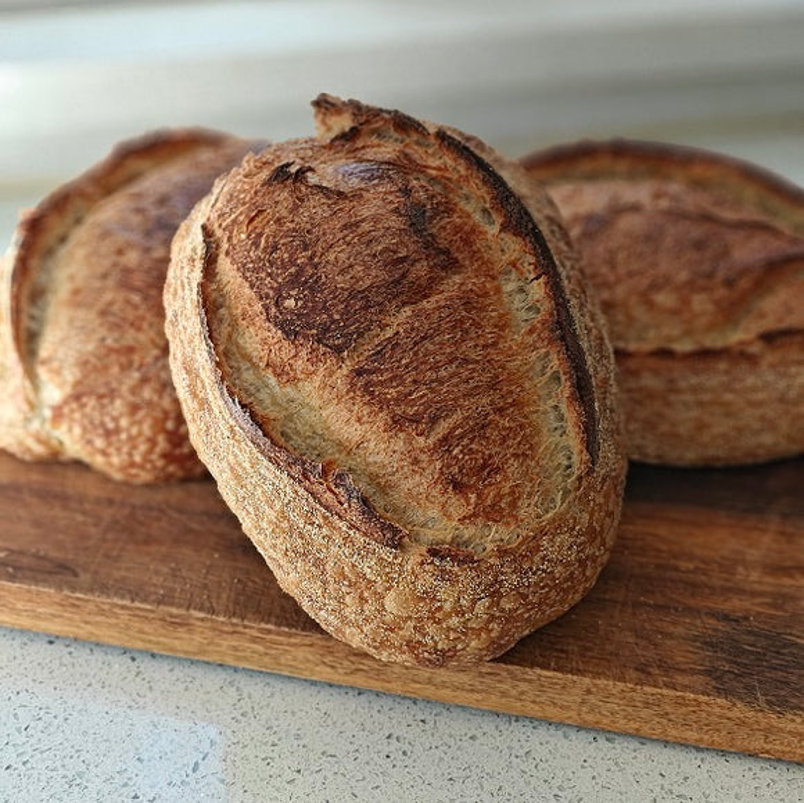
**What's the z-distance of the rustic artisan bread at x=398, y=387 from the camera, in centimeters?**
58.1 cm

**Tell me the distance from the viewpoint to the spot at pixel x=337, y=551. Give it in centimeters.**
57.3 cm

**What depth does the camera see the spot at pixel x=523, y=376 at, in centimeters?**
59.4 cm

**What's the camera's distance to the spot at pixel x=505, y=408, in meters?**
0.585 m

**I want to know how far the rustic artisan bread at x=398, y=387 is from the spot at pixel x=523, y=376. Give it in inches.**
1.9 in

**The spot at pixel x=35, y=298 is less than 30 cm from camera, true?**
no

